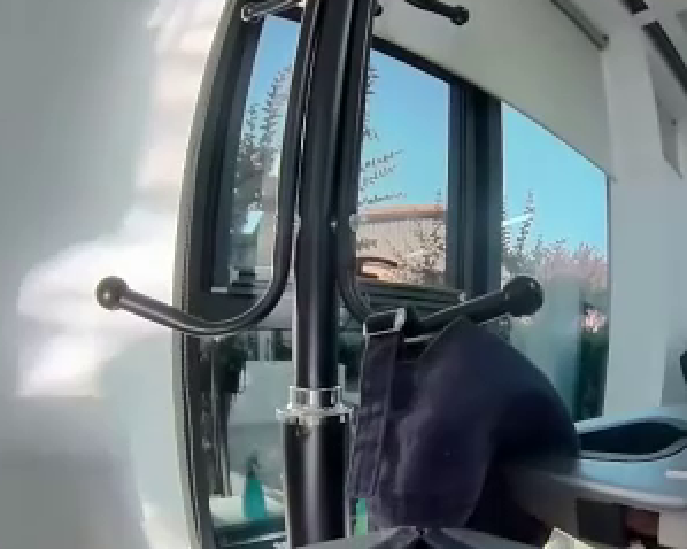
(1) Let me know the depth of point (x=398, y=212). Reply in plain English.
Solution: The distance between the lens and point (x=398, y=212) is 94.9cm.
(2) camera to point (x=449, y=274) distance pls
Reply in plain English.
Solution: The distance from the camera to point (x=449, y=274) is 97.3cm.
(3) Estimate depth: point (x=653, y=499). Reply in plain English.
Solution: Seen from the camera, point (x=653, y=499) lies at a depth of 6.5cm.
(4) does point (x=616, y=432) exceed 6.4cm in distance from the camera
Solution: Yes
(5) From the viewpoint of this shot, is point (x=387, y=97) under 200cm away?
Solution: Yes
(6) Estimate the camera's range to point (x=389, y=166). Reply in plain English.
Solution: From the viewpoint of this photo, point (x=389, y=166) is 95.7cm away.
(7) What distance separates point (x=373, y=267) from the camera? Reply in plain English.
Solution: Point (x=373, y=267) has a depth from the camera of 89.4cm.
